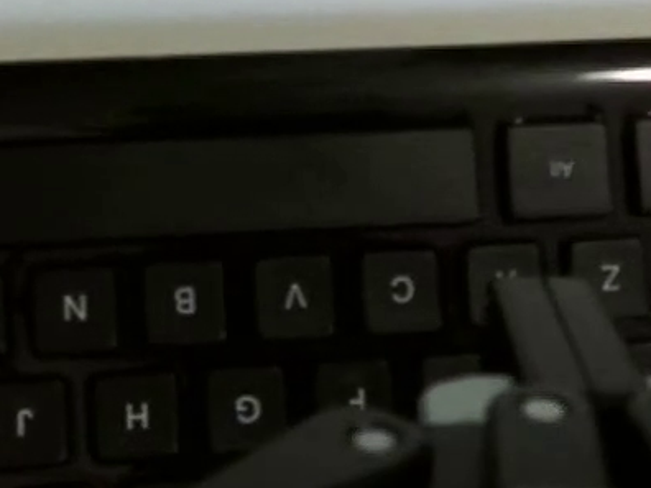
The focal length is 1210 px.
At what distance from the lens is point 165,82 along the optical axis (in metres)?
0.216

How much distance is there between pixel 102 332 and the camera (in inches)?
8.29

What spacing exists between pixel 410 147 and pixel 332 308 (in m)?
0.032

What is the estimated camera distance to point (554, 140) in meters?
0.218

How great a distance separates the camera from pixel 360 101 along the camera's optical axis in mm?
218

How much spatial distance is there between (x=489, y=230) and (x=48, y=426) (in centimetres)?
8.6

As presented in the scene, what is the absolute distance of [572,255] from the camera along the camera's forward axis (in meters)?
0.217

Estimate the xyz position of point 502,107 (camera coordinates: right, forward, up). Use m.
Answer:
(0.032, 0.219, 0.025)

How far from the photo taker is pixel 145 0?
0.747 feet

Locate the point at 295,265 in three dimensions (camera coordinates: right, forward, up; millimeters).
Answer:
(-5, 214, -4)

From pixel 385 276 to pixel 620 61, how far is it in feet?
0.194

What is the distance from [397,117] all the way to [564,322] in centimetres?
7.6

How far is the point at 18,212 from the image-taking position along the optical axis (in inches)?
8.28

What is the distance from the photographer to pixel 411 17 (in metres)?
0.232

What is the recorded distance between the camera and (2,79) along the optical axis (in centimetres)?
21.3

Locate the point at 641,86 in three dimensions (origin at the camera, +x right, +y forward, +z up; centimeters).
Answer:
(5.8, 22.2, 2.9)
